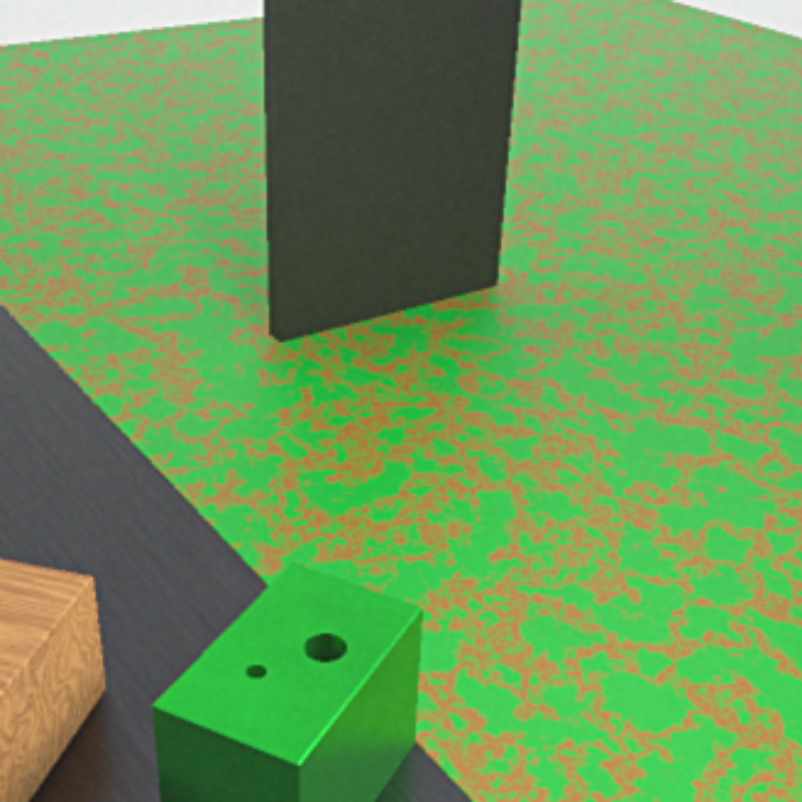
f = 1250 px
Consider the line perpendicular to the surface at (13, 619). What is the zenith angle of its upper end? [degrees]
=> 0
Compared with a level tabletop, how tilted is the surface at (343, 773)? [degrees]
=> 90
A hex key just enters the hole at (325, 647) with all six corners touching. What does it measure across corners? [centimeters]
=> 1.2
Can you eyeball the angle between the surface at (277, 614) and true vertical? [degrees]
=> 90
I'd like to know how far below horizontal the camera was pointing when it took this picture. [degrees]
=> 29
